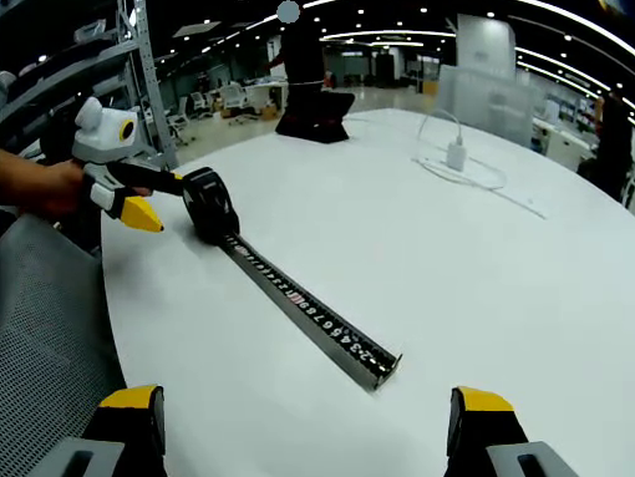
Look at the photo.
Q1. For this image, determine the depth of point (514,363).
A1. 15.0cm

Q2. What is the distance between the camera and point (126,125)?
A2. 22.9cm

Q3. I need to know: is point (487,105) over 60cm from the camera?
A3. yes

Q4. I want to know how far point (130,340) is from the camera.
A4. 18.6cm

Q5. Which is closer: point (371,46), point (441,132)?
A5. point (441,132)

Q6. How far does point (371,46) sit from point (487,105)?
A6. 541.7cm

